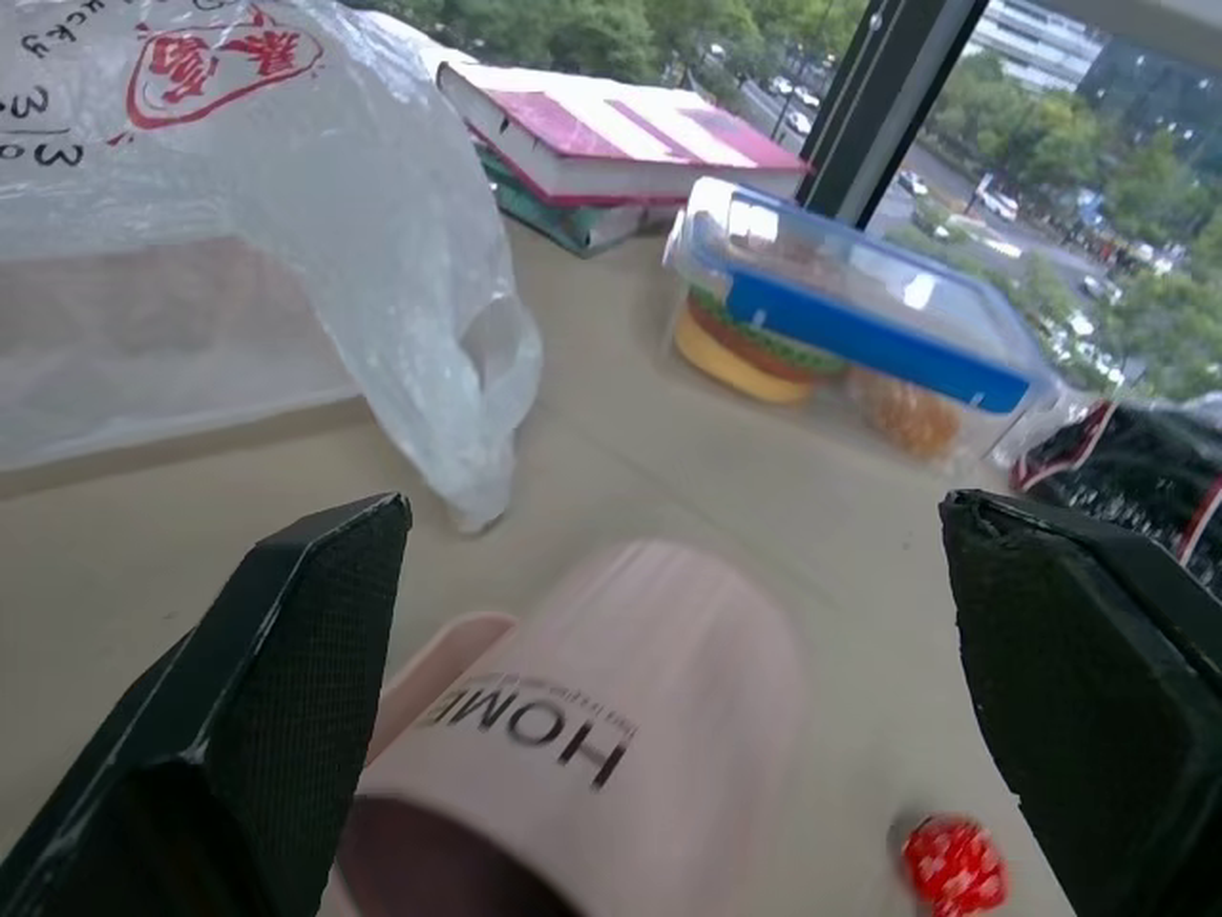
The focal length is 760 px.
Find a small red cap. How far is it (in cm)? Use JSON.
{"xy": [949, 864], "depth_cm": 20.4}
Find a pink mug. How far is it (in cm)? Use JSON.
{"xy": [613, 744], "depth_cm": 13.7}
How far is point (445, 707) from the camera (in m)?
0.15
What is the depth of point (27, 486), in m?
0.22
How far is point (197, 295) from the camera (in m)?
0.25
